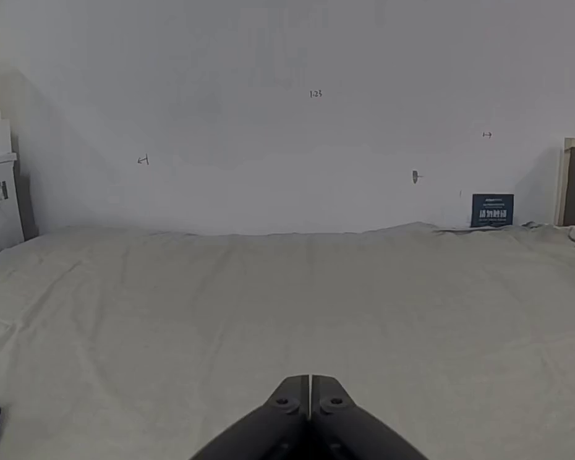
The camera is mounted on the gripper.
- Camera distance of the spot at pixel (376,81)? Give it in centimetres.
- Depth: 107.9cm.
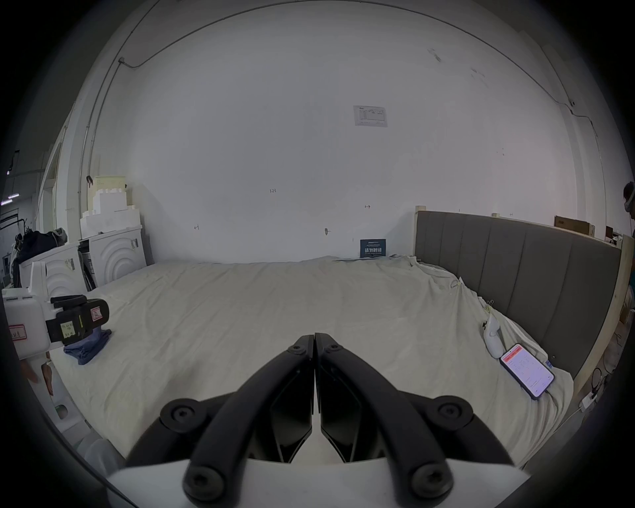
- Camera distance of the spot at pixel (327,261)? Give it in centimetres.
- Depth: 111.7cm.
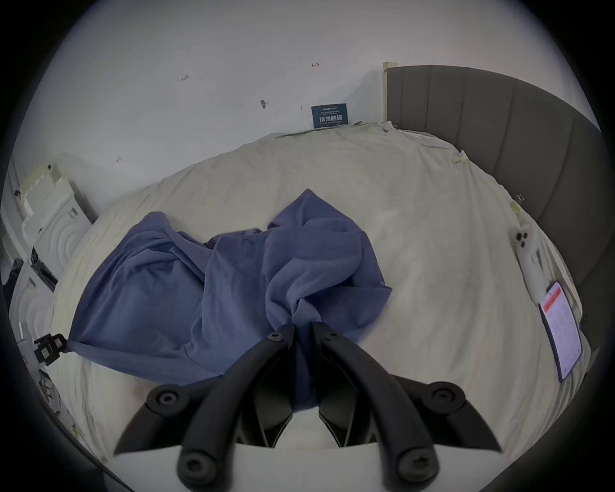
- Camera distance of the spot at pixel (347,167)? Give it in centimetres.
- Depth: 37.2cm.
